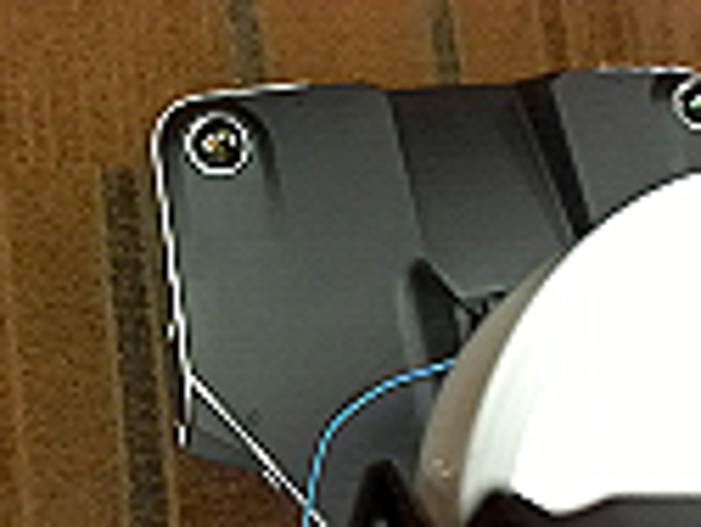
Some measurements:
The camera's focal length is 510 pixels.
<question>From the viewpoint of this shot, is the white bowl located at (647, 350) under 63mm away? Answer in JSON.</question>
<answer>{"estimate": false}</answer>
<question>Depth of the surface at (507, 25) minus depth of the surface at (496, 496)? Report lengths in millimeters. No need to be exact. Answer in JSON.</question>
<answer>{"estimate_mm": 781}</answer>
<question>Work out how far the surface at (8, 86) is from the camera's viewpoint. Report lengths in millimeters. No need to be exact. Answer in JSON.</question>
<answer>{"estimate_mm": 650}</answer>
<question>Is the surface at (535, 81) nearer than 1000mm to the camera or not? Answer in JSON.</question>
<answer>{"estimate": true}</answer>
